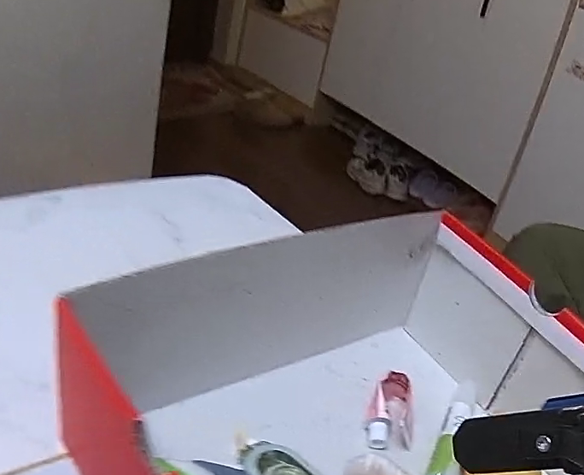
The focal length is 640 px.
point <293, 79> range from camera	279.7 cm
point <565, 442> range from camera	15.3 cm
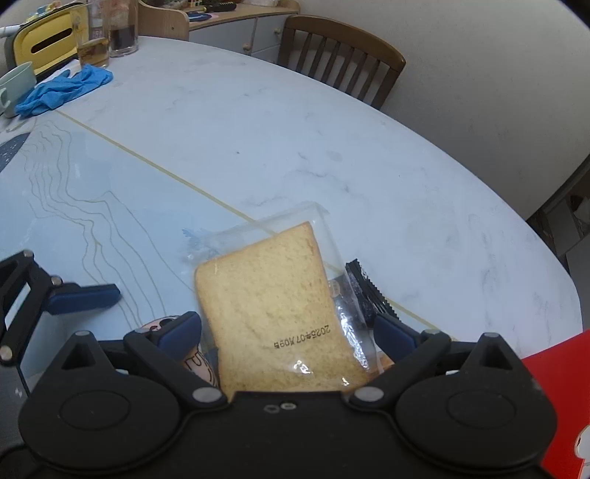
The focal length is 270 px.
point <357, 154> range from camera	29.5 cm
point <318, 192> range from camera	24.9 cm
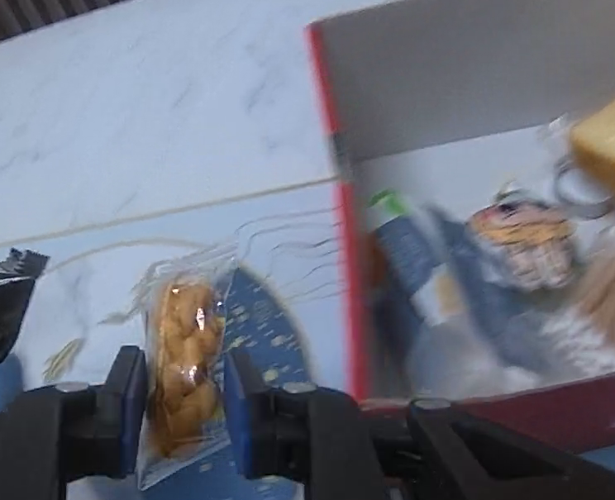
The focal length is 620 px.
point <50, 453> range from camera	7.1 cm
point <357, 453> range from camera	8.0 cm
